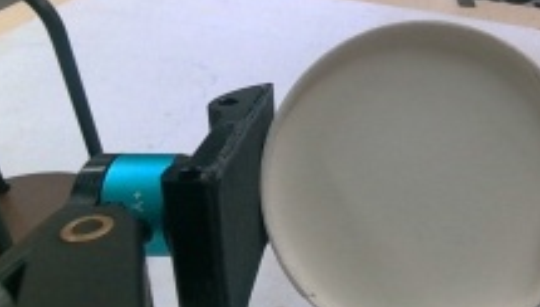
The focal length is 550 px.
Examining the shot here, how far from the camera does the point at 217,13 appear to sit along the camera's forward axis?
54.6 cm

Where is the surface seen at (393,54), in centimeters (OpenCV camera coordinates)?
(2.2, -1.7, 9.3)

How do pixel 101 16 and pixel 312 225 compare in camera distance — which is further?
pixel 101 16

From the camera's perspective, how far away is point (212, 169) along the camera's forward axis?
0.259 feet

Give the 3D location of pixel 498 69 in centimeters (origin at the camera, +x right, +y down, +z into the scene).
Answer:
(4.0, -1.5, 8.9)

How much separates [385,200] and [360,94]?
0.74 inches

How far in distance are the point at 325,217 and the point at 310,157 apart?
0.01 meters

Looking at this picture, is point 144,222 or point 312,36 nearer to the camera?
point 144,222

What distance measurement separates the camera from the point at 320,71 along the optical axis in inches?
3.74

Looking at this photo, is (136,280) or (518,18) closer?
(136,280)

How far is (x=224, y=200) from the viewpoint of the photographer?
0.263 feet

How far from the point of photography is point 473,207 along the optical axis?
0.09 metres

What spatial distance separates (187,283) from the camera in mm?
83

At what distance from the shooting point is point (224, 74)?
447 millimetres

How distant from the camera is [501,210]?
0.289 ft

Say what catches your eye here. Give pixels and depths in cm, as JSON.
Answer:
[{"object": "cup", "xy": [423, 122], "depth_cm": 9.2}]

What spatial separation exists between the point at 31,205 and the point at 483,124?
0.895 ft
